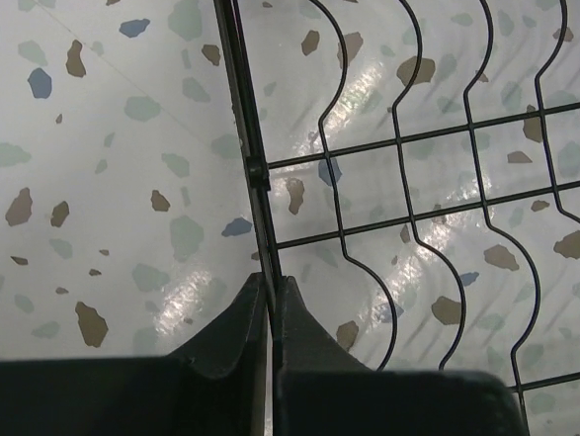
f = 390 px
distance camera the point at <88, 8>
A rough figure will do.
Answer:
roughly 20 cm
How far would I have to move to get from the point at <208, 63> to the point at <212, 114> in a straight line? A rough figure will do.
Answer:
roughly 3 cm
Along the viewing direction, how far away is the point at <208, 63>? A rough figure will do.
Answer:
roughly 20 cm
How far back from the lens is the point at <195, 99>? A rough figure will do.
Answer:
roughly 20 cm
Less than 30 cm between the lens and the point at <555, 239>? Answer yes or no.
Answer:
yes
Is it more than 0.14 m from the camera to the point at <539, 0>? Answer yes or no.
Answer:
yes
